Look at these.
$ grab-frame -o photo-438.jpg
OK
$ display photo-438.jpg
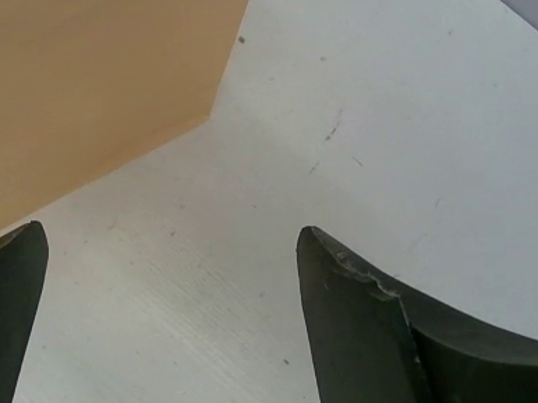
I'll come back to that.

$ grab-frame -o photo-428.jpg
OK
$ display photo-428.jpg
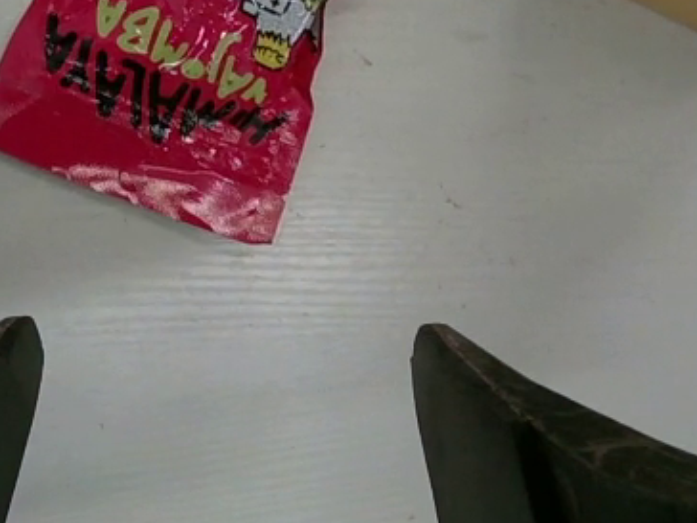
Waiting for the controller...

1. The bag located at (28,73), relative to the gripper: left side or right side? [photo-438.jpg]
Left!
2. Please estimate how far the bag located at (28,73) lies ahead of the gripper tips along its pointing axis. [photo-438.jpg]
Around 9.5 cm forward.
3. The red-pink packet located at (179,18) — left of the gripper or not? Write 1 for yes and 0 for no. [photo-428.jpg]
1
